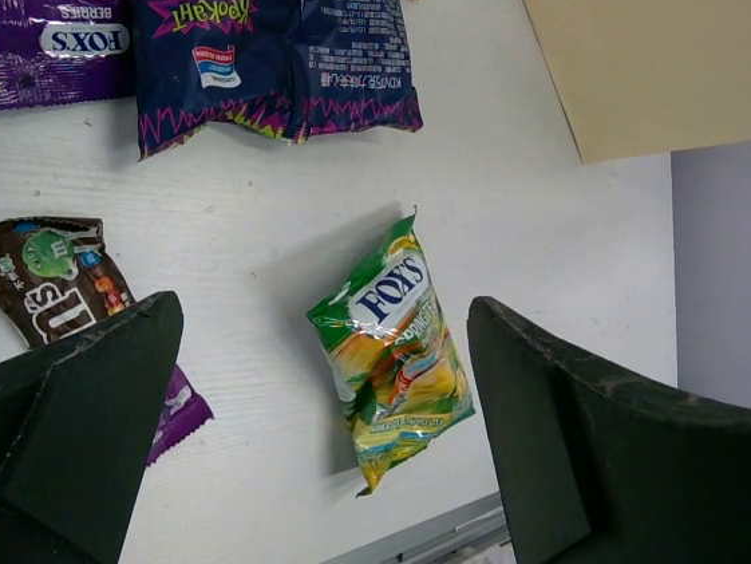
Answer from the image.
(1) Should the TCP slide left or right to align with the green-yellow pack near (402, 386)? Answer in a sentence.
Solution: Relative to the gripper, the green-yellow pack near (402, 386) is on the right.
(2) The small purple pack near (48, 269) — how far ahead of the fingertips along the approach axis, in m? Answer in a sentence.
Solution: Depth-wise, along the approach, the small purple pack near (48, 269) lies in front of the fingers by 0.060 meters.
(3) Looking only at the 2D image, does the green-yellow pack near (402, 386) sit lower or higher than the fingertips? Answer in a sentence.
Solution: The green-yellow pack near (402, 386) is lower in the 2D image.
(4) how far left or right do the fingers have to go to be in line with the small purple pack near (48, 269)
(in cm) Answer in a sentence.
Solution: The horizontal offset in the image from the tool tip to the small purple pack near (48, 269) is 12.8 centimeters left.
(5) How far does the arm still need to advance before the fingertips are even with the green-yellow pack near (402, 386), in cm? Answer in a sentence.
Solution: Projected onto the approach axis, the distance from the fingertips to the green-yellow pack near (402, 386) comes to 6.2 centimeters.
